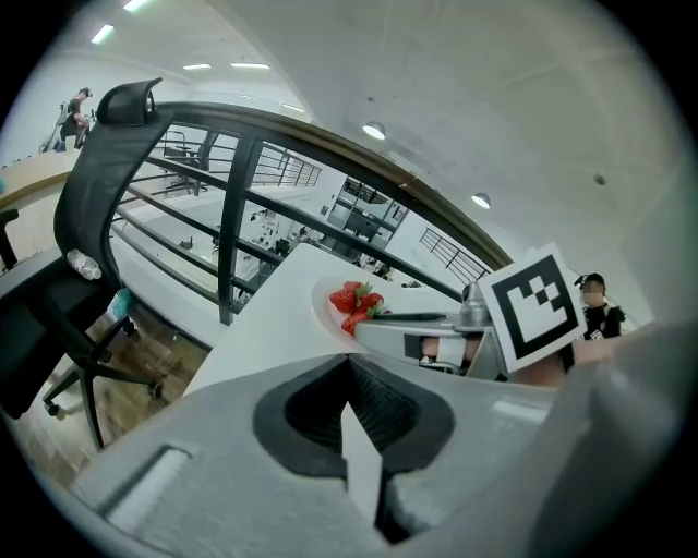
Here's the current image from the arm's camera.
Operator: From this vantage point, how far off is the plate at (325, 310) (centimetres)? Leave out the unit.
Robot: 20.8
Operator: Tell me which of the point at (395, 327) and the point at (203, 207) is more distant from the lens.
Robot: point at (203, 207)
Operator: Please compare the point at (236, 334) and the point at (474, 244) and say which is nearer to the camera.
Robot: point at (236, 334)
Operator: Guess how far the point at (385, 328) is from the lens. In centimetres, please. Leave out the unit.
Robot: 14.3
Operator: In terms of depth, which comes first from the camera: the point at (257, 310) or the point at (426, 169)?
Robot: point at (257, 310)
